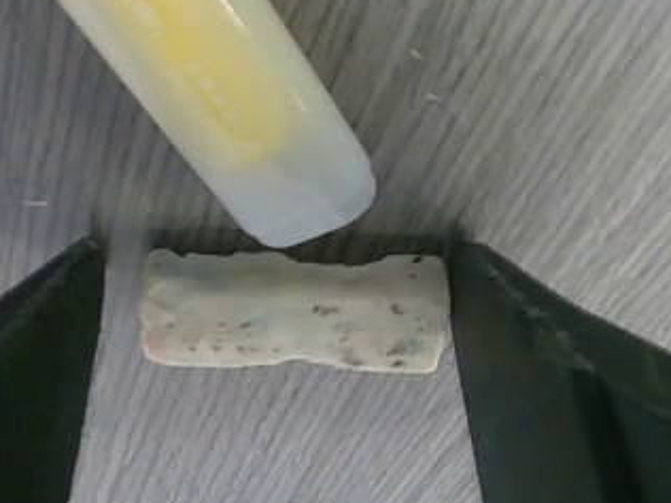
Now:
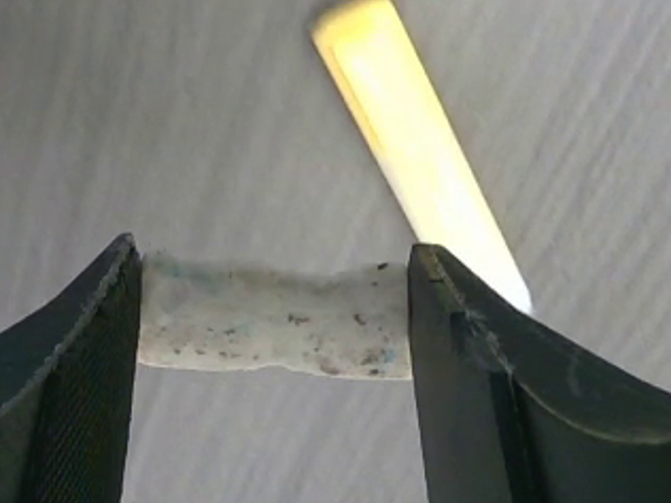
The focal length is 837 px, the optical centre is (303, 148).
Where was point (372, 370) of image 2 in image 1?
moved
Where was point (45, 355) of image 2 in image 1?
on the gripper
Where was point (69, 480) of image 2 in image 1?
on the gripper
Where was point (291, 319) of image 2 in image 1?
moved
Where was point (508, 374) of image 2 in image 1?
on the gripper
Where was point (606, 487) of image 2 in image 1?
on the gripper
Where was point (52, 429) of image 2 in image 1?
on the gripper
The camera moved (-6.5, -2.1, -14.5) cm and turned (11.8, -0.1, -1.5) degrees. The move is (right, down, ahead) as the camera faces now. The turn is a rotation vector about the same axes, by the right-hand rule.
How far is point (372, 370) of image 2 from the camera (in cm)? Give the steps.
Same point in image 1: it moved, so can't triangulate
Depth by eye ≈ 14.8 cm
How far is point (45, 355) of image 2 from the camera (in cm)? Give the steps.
Same point in image 1: it moves with the camera, so can't triangulate
Depth by eye ≈ 9.0 cm
